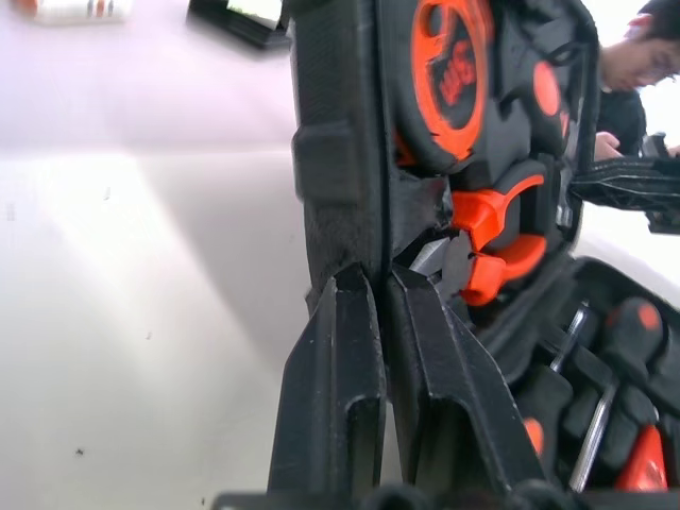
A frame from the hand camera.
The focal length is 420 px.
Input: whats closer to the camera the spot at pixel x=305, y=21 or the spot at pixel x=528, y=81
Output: the spot at pixel x=305, y=21
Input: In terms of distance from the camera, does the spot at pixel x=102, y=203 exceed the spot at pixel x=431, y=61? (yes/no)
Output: yes
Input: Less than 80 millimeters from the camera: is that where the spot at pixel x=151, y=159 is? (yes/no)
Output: no
